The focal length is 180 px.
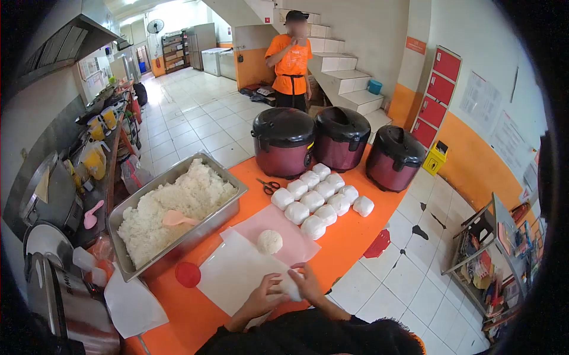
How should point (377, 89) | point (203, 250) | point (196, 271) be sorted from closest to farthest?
point (196, 271)
point (203, 250)
point (377, 89)

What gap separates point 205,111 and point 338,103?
2480 millimetres

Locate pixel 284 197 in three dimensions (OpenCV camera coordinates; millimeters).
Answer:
(39, 80, 684)

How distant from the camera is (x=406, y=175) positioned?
0.646 m

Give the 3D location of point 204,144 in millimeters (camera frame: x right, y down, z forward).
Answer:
(-947, -437, 2344)

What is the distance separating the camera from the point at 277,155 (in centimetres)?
72.3

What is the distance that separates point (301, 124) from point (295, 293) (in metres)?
0.586

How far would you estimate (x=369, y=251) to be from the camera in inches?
41.38

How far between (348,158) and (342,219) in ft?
0.995

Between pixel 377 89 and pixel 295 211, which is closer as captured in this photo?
pixel 295 211

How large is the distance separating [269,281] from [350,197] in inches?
18.20

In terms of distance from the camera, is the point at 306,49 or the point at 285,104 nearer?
the point at 306,49

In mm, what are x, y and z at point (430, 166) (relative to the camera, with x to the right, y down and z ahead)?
(2530, -166, 2145)

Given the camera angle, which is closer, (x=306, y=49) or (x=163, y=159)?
(x=306, y=49)

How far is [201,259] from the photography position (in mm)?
537

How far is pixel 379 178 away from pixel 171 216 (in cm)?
85.8

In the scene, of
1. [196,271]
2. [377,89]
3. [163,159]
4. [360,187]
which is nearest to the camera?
[196,271]

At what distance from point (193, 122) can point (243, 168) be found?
2.520m

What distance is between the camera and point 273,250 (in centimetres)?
57.0

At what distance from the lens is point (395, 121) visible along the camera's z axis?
7.188 feet

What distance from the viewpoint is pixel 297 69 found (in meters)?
1.442

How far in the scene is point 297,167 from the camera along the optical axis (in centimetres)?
75.2

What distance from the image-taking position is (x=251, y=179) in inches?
33.57
